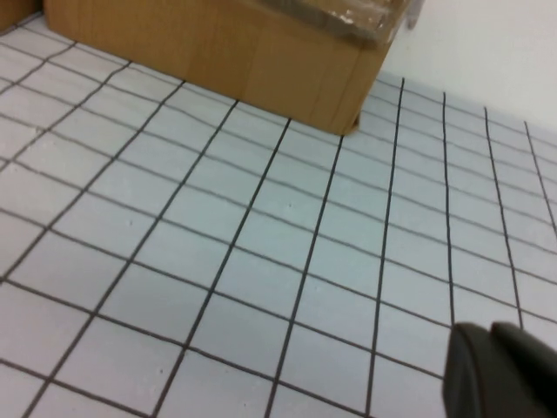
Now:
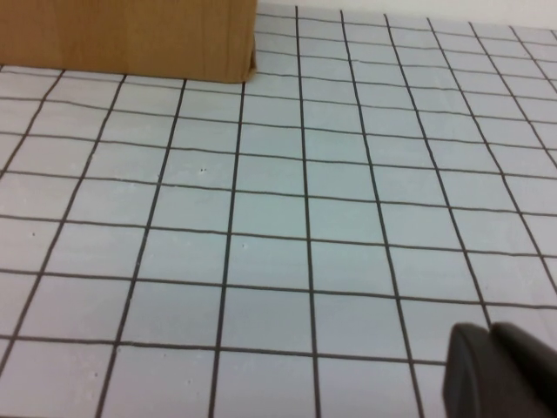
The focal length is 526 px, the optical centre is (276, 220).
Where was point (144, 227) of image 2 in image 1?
[229, 245]
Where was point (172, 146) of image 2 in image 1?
[267, 177]
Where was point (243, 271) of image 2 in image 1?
[312, 312]
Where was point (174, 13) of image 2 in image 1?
[302, 58]
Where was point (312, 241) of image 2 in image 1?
[382, 303]
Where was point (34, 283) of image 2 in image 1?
[122, 268]
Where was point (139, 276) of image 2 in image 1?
[216, 289]
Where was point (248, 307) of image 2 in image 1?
[311, 349]
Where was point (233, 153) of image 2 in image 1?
[321, 198]
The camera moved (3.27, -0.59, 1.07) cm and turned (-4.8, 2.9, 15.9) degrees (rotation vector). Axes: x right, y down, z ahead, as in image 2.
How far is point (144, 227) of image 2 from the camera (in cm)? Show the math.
In image 1: (229, 245)
Lens distortion: small
Corrected for the turn = (229, 245) rotated by (4.8, -2.9, -15.9) degrees = (205, 217)
Parallax in x = 205 − 144 = 61 px
Pixels from centre = 205 − 276 = -71 px
Depth = (focal length × move right − pixels from centre × move ahead) ÷ parallax = (526 × 3.27 − (-71) × 1.07) ÷ 61 = (1720.02 − (-75.97)) ÷ 61 = 1795.99 ÷ 61 = 29.4 cm
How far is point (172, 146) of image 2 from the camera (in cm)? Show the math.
In image 1: (267, 177)
Lens distortion: small
Corrected for the turn = (267, 177) rotated by (4.8, -2.9, -15.9) degrees = (223, 140)
Parallax in x = 223 − 172 = 51 px
Pixels from centre = 223 − 276 = -53 px
Depth = (focal length × move right − pixels from centre × move ahead) ÷ parallax = (526 × 3.27 − (-53) × 1.07) ÷ 51 = (1720.02 − (-56.71)) ÷ 51 = 1776.73 ÷ 51 = 34.8 cm
